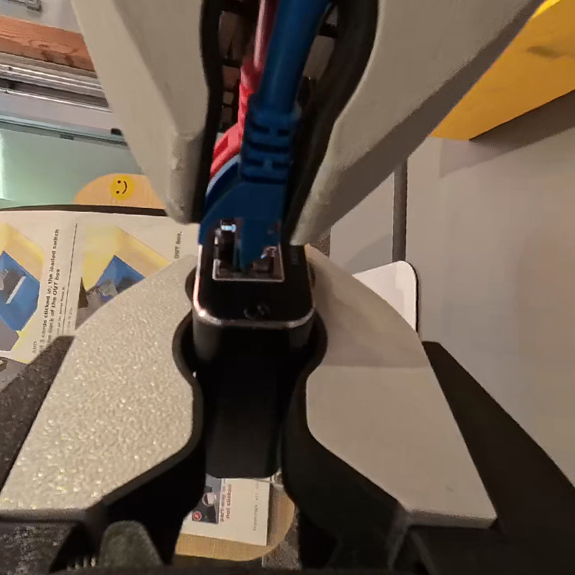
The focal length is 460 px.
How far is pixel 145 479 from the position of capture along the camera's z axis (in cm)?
6.5

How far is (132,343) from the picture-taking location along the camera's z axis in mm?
89

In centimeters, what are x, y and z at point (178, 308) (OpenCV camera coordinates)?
(-2.5, 0.5, 10.0)

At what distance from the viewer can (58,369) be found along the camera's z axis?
0.268ft

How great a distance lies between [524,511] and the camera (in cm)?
6.7

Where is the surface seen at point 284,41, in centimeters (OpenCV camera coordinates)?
(-0.1, -3.4, 6.4)

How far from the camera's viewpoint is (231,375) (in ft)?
0.286

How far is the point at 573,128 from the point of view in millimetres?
332

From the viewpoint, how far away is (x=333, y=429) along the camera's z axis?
75 millimetres

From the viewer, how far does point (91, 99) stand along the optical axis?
4.452 m

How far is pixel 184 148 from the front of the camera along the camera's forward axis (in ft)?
0.212
